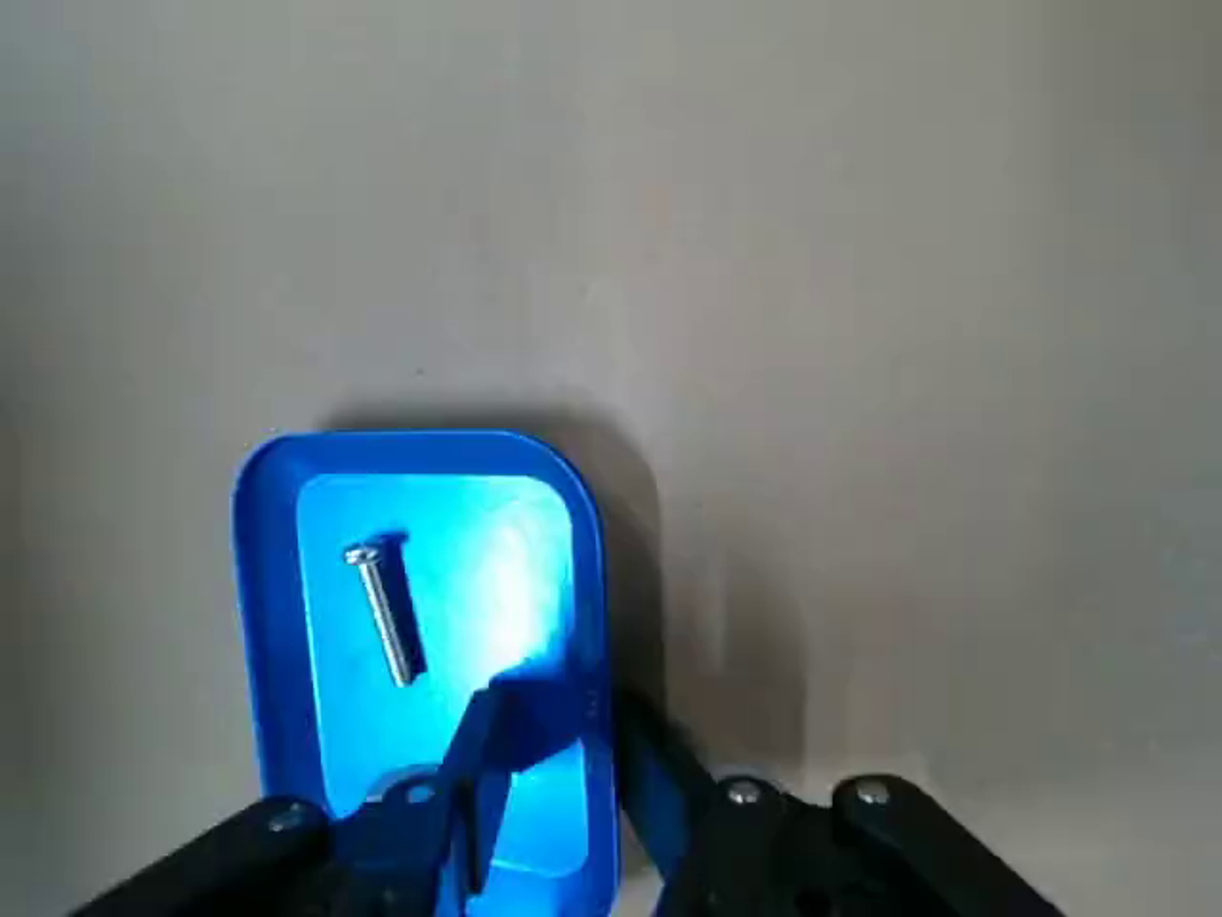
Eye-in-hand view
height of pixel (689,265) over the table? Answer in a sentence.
It's 0.0 cm up.
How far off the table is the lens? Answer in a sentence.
It's 13.6 cm up.
